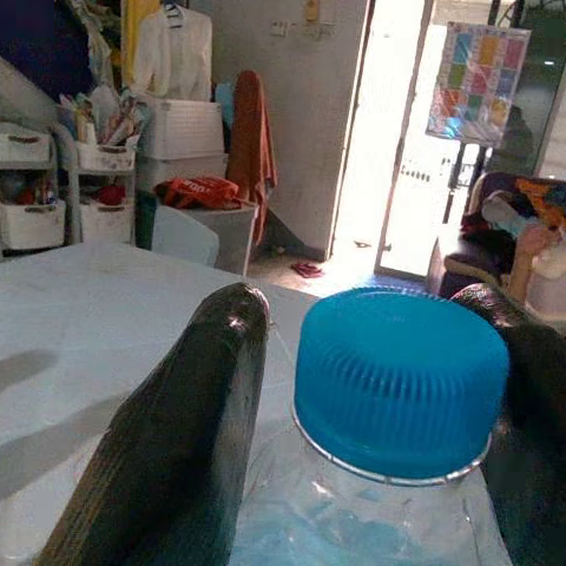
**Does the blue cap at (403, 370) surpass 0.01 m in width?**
Yes

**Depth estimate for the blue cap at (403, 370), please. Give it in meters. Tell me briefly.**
From the lens, the blue cap at (403, 370) is about 0.061 m away.

